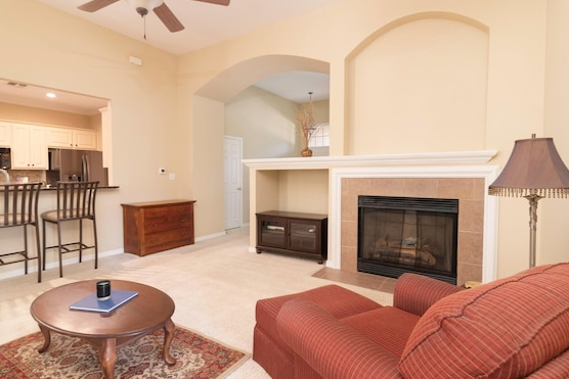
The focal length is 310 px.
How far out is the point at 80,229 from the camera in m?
4.16

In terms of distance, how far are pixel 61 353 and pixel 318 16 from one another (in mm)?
4422

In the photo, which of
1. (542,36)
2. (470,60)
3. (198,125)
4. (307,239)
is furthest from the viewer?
(198,125)

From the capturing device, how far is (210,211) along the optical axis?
18.9 ft

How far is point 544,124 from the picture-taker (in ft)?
9.37

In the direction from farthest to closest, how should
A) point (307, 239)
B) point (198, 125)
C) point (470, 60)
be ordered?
point (198, 125)
point (307, 239)
point (470, 60)

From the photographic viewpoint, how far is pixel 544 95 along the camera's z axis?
9.35 feet

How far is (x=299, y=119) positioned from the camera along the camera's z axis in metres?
4.72

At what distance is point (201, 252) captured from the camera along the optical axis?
184 inches

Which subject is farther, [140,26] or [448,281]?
[140,26]

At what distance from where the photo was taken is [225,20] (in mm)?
4297

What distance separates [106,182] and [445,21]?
5157 mm

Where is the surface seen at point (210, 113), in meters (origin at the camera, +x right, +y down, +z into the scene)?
(-1.40, -1.43, 5.74)

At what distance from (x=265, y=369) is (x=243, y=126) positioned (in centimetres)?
607

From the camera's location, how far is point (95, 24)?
4.26 meters

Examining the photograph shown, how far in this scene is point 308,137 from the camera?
469 centimetres

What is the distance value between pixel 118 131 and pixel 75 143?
2.21 m

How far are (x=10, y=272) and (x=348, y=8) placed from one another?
17.1 ft

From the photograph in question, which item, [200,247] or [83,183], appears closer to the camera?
[83,183]

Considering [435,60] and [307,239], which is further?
[307,239]

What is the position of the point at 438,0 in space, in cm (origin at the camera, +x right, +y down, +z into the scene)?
(165, -204, 332)

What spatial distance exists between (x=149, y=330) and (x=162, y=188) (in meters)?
4.04

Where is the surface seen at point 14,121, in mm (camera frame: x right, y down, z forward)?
(-4920, -1252, 5448)
